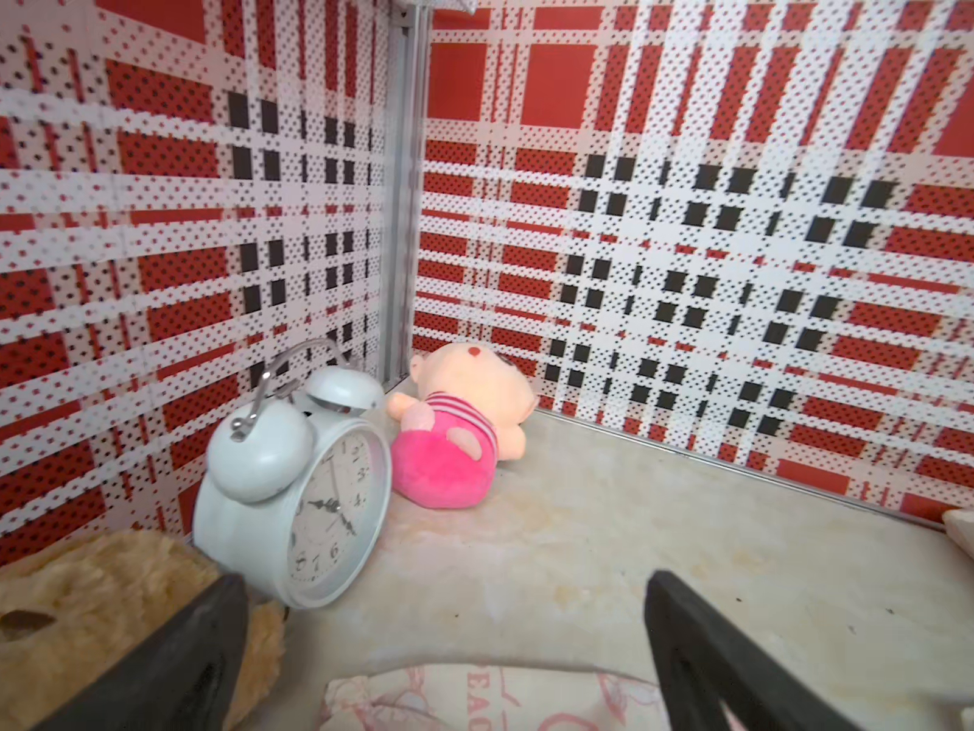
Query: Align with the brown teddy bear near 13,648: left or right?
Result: Left
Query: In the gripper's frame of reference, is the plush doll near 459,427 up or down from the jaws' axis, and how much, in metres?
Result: Down by 0.099 metres
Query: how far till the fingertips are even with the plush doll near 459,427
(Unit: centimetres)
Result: 20.0 centimetres
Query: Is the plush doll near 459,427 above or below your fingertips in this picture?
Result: Above
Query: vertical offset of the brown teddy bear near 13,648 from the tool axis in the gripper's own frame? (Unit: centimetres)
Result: Down by 4.0 centimetres
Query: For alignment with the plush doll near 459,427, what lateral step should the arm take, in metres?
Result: Right by 0.013 metres
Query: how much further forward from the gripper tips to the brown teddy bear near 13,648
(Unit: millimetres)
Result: 12 millimetres
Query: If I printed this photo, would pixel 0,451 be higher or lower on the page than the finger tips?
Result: Higher
